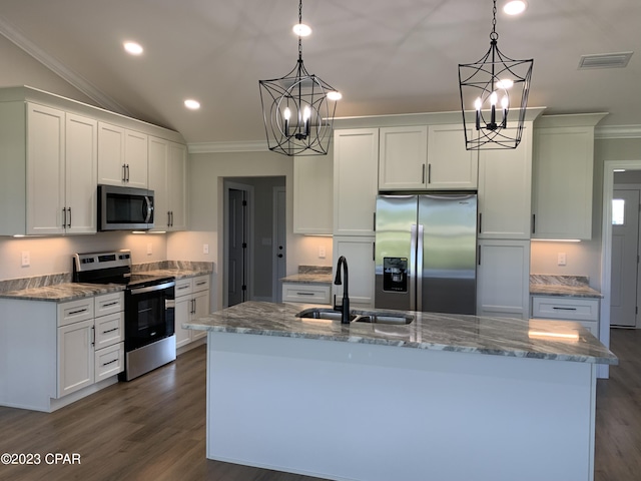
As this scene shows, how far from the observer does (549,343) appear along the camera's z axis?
235cm

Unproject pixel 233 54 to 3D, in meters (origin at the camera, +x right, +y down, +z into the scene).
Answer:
(-0.72, -1.54, 4.06)

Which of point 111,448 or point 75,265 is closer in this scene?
point 111,448

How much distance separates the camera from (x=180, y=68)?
4.34m

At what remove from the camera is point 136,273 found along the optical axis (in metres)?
5.38

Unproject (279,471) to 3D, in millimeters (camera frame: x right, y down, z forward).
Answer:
(-231, 1317, 2797)

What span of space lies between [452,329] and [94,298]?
2.90 m

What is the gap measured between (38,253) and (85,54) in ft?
5.83

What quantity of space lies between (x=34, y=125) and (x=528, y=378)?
3.83m

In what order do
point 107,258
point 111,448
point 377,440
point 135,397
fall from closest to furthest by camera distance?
1. point 377,440
2. point 111,448
3. point 135,397
4. point 107,258

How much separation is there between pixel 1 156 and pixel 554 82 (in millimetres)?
4432

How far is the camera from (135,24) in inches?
149

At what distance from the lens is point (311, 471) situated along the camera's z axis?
274 centimetres

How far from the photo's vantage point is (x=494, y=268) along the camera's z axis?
433 cm

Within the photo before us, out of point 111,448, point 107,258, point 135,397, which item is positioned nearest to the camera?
point 111,448

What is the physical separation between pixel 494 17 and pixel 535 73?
1.01m

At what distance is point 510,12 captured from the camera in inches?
126

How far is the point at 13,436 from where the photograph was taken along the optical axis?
3281 mm

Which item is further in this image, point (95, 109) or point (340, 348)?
point (95, 109)

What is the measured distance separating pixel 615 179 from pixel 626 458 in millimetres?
4955

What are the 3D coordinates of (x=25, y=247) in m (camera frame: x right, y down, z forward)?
(-2.48, 0.05, 4.12)

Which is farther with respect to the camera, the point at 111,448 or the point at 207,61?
the point at 207,61

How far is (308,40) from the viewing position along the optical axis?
3.76m
